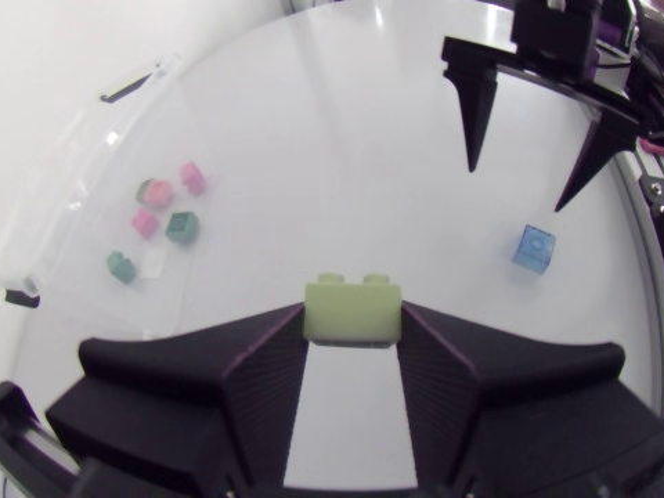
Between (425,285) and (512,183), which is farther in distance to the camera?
(512,183)

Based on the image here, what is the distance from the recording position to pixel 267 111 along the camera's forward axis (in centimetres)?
45.7

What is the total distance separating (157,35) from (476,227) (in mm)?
852

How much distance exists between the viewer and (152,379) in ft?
0.134

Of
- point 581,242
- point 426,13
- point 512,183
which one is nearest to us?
point 581,242

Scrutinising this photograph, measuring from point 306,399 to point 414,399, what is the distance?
176 millimetres

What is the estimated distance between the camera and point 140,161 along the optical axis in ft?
0.780

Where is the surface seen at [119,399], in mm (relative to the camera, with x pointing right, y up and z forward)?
(-36, -26, 40)

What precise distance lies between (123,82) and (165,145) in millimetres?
146

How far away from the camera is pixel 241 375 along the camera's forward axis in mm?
51

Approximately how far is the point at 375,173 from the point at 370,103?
0.144 metres

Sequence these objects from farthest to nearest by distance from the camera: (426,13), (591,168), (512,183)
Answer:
(426,13) → (512,183) → (591,168)

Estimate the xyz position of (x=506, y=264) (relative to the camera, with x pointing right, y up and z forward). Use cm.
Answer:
(15.3, -1.6, 24.6)

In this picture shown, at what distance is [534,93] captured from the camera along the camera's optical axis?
0.351m

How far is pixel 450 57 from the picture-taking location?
0.596ft

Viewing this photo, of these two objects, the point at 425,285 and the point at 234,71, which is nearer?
the point at 425,285

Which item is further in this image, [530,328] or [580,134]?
[580,134]

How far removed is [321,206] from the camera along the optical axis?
32.7 cm

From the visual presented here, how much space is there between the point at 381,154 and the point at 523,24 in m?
0.248

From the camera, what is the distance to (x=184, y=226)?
33.1cm

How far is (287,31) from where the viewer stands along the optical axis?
0.673 m

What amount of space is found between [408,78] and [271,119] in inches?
8.76

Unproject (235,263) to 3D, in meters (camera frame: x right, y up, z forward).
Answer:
(-0.100, -0.016, 0.316)
